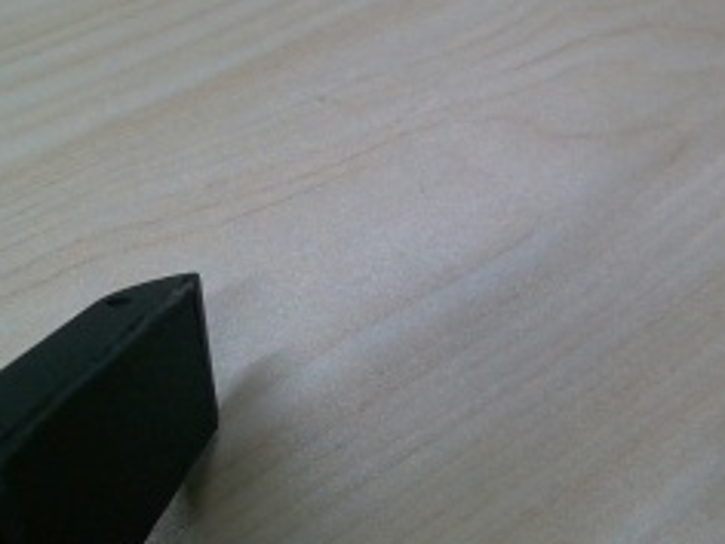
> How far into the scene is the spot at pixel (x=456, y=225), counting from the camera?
112 millimetres
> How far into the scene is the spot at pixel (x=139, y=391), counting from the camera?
76 millimetres
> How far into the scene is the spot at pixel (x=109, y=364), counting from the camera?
71 millimetres
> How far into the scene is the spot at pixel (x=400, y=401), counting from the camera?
101 millimetres
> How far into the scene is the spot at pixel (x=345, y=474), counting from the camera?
97 millimetres
